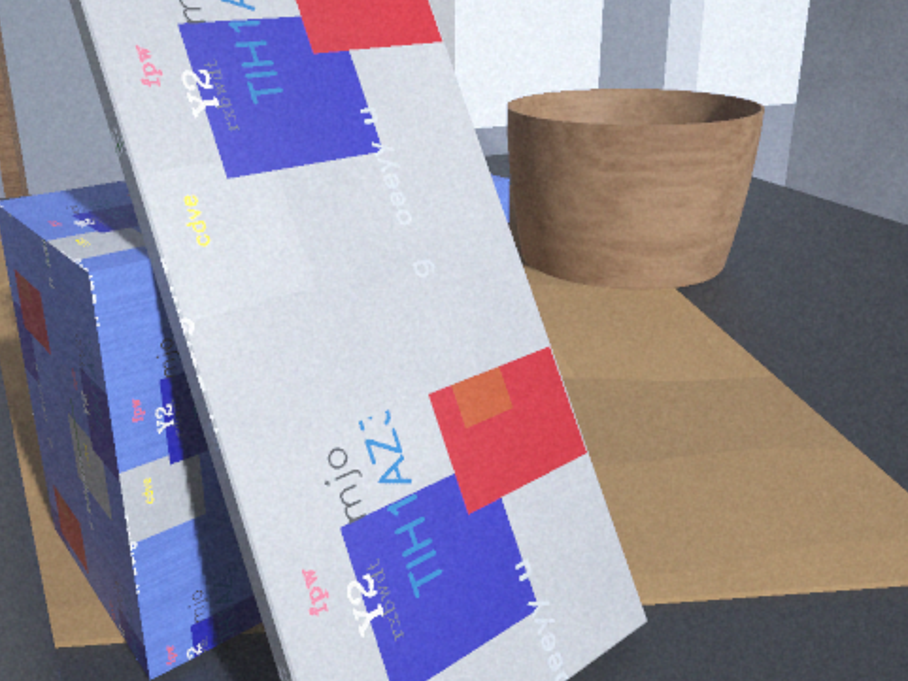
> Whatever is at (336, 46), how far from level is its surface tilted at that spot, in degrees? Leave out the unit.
61
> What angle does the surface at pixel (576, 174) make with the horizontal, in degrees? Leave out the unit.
85
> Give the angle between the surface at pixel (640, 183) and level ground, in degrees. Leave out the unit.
84
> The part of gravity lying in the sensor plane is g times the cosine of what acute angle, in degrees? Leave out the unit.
24
